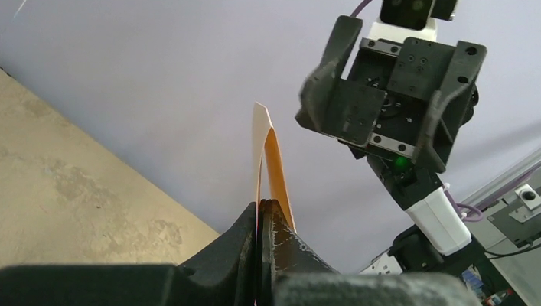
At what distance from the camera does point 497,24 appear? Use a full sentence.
Point 497,24 sits 653 millimeters from the camera.
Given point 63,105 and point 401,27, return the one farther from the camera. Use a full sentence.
Of the two, point 63,105 and point 401,27, the farther is point 63,105.
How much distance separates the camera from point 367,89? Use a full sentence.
The z-distance from the camera to point 367,89 is 266 millimeters.
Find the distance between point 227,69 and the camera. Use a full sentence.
The camera is separated from point 227,69 by 707 millimeters.
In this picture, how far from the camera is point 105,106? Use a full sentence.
Point 105,106 has a depth from the camera of 742 millimeters.
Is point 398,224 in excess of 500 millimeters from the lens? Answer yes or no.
Yes.
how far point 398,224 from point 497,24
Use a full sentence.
Measured point to point, point 398,224 and point 497,24 are 530 millimeters apart.
